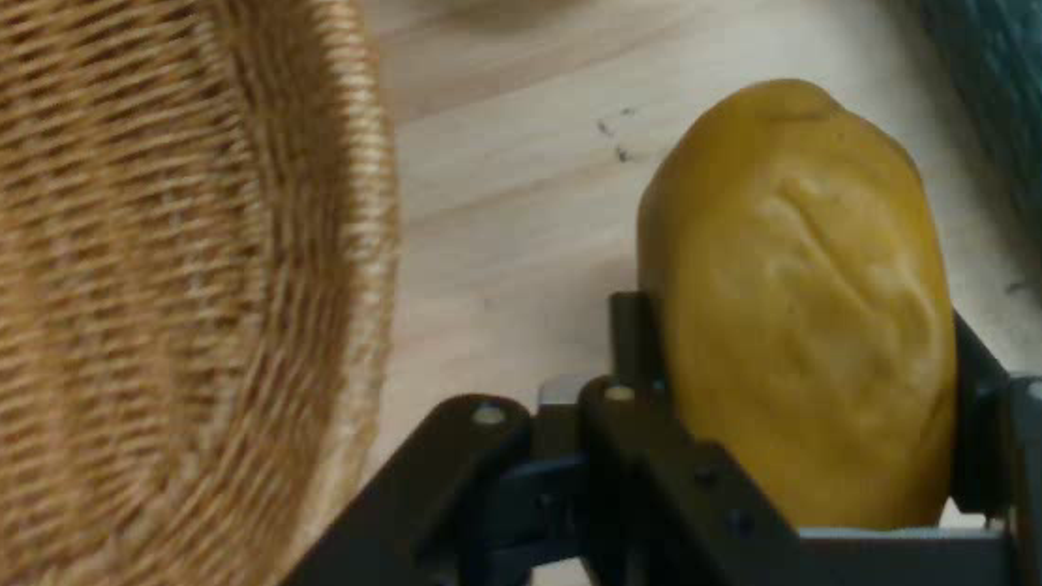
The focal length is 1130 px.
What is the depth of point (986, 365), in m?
0.15
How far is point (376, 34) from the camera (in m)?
0.29
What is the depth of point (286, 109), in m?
0.28
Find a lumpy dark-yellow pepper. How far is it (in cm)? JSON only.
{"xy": [800, 305], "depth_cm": 15.1}
